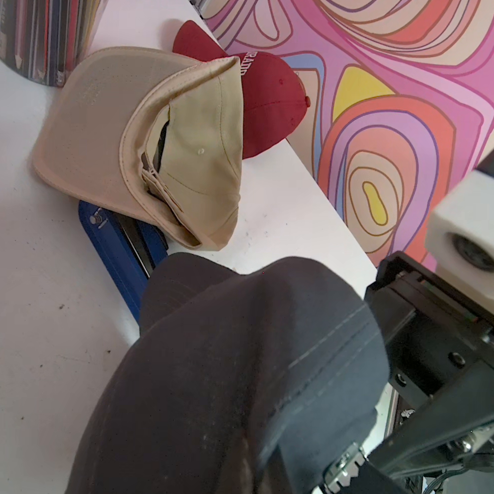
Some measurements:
Prompt: Determine whether the beige cap at (139, 143) is narrower than 370 mm. Return a boolean.
Response: True

